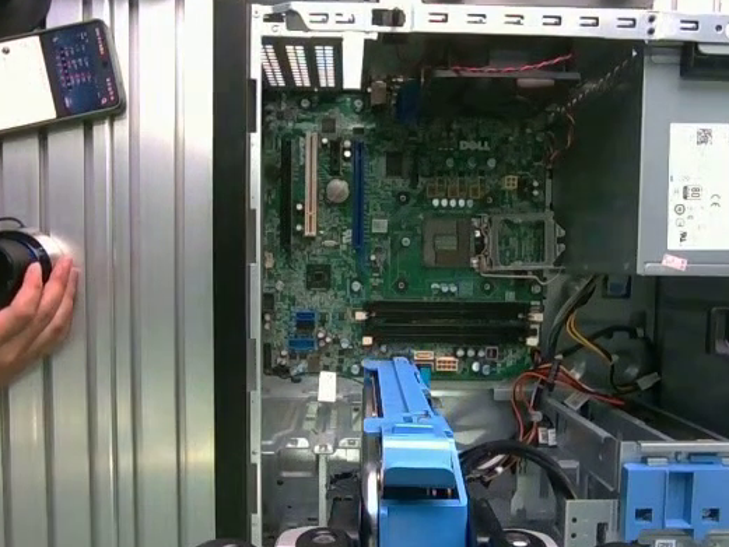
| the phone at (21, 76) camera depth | 47.4cm |
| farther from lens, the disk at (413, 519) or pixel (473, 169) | Pixel (473, 169) |
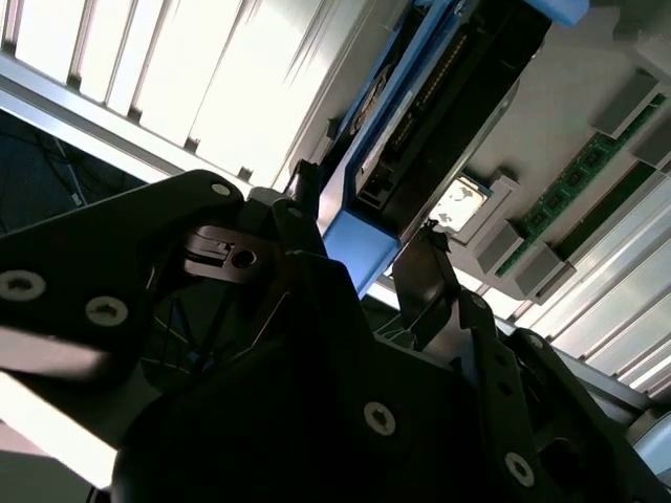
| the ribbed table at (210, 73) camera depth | 25.2cm |
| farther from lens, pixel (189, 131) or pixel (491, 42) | Pixel (189, 131) |
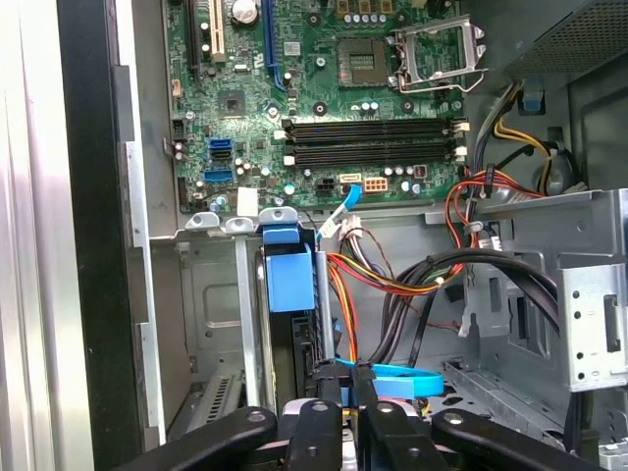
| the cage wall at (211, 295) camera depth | 32.7cm |
